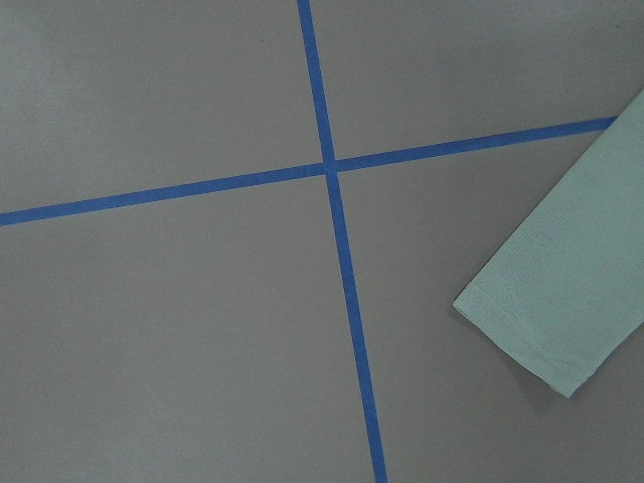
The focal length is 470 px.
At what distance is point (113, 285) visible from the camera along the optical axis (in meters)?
0.385

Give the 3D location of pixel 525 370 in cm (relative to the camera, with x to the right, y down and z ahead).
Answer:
(16.6, 10.4, 38.3)

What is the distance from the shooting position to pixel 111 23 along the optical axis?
39.2 centimetres

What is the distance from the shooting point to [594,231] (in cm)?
38.5

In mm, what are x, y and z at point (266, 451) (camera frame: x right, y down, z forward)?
(-46, 168, 380)

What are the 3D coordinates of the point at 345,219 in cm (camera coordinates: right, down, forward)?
(1.9, -2.0, 38.6)

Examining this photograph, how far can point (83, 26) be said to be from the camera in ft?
1.284

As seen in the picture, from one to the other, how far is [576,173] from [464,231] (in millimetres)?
105

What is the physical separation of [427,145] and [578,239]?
0.147 metres

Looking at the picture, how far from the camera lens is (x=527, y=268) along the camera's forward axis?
0.384 metres

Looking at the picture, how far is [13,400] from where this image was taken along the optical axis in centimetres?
38.2

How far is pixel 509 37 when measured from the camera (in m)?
0.391

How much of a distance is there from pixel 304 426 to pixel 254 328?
0.293ft

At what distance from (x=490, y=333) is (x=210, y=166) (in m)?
0.267

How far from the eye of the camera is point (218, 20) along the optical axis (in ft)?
1.285

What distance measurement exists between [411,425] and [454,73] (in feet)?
0.959

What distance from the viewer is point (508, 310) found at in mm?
383

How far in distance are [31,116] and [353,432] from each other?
37.3 cm
